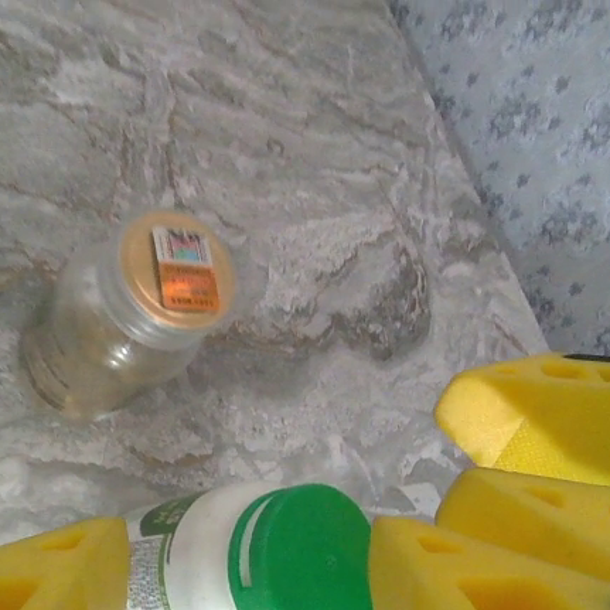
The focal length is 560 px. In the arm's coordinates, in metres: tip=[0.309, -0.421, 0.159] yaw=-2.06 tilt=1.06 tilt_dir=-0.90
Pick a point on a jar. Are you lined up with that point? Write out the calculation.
Jar: at (137, 317)
Where the gripper would land if it went straight down: (26, 586)
Gap right in the image ~ -0.006 m, after correcting for the viewing angle (in raw pixels, the point is right of the landing spot)
Gap up in the image ~ 0.062 m
Image right, in the arm's axes = (cos(yaw), sin(yaw)) = (cos(-2.06), sin(-2.06)) = (-0.470, -0.883)
Image up, in the arm's axes = (-sin(yaw), cos(yaw)) = (0.883, -0.470)
Move = gap right * image right + gap up * image up = -0.006 * (-0.470, -0.883) + 0.062 * (0.883, -0.470) = (0.058, -0.024) m
Target = tip + move = (0.309, -0.421) + (0.058, -0.024) = (0.367, -0.445) m
Distance to move = sqrt(0.058**2 + (-0.024)**2) = 0.063 m
Lined up (within 0.02 m)? 0.063 >= 0.02, so no
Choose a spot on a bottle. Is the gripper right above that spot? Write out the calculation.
Bottle: at (249, 572)
Where the gripper would land if it went straight down: (26, 586)
Gap right in the image ~ 0.023 m
Gap up in the image ~ 0.000 m
Image right, in the arm's axes = (cos(yaw), sin(yaw)) = (cos(-2.06), sin(-2.06)) = (-0.470, -0.883)
Image up, in the arm's axes = (-sin(yaw), cos(yaw)) = (0.883, -0.470)
Move = gap right * image right + gap up * image up = 0.023 * (-0.470, -0.883) + 0.000 * (0.883, -0.470) = (-0.011, -0.020) m
Target = tip + move = (0.309, -0.421) + (-0.011, -0.020) = (0.298, -0.441) m
Distance to move = sqrt((-0.011)**2 + (-0.020)**2) = 0.023 m
Lined up (within 0.02 m)? 0.023 >= 0.02, so no
